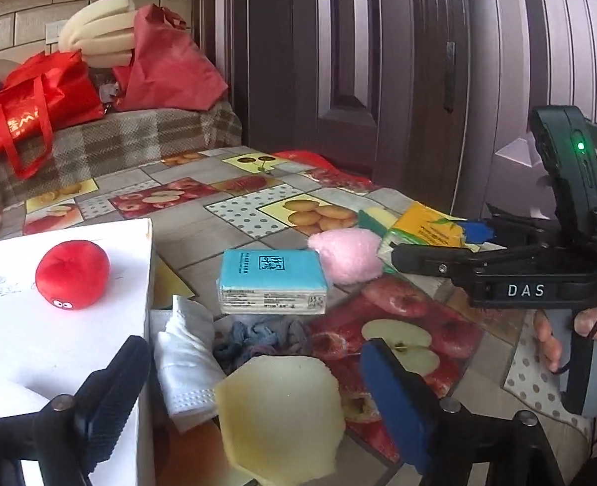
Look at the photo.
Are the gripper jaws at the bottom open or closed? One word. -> Open
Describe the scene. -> A table with a fruit-patterned patchwork cover holds a red ball-like toy on a white surface, a blue packet, a fluffy pink item, crumpled cloth and a pale yellow piece in front. Black gripper jaws show at the bottom, and a hand holds another black device marked DAS on the right. Behind are dark panelled doors and red bags on a plaid-covered surface.
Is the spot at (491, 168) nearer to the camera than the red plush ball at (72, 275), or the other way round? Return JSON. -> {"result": "red plush ball at (72, 275)"}
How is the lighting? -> The scene is evenly lit and bright enough to see the objects clearly.
